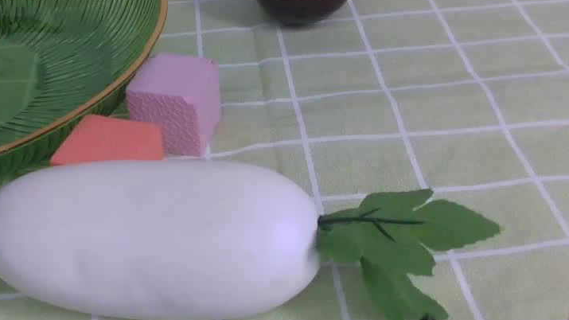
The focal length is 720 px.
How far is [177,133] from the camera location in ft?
1.112

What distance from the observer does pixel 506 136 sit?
0.353 metres

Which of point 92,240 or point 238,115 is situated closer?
point 92,240

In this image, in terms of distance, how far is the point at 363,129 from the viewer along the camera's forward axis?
0.359m

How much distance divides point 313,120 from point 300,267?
129 mm

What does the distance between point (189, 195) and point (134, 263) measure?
0.030 m

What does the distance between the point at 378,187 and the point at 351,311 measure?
0.237 feet

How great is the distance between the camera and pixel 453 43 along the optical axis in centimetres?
41.7

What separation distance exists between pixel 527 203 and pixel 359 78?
0.116 metres

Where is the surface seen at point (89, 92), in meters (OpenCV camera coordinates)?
(-0.103, -0.036, 0.378)

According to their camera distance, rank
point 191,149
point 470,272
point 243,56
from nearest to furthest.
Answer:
point 470,272 → point 191,149 → point 243,56

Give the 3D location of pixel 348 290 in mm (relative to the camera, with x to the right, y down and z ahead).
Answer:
(25, 51, 281)

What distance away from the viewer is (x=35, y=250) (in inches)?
9.63

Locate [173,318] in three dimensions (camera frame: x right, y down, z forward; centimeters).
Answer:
(-4.0, 5.8, 25.8)

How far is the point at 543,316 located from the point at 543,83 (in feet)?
0.500

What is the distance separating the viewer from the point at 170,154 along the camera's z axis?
1.136ft

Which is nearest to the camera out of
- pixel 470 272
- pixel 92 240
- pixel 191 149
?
pixel 92 240

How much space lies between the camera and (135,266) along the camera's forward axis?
0.794 feet

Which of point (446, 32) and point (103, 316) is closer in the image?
point (103, 316)

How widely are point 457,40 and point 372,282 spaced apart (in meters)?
0.195

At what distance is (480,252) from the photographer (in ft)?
0.972

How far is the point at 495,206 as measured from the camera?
31.7 cm

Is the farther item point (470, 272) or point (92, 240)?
point (470, 272)
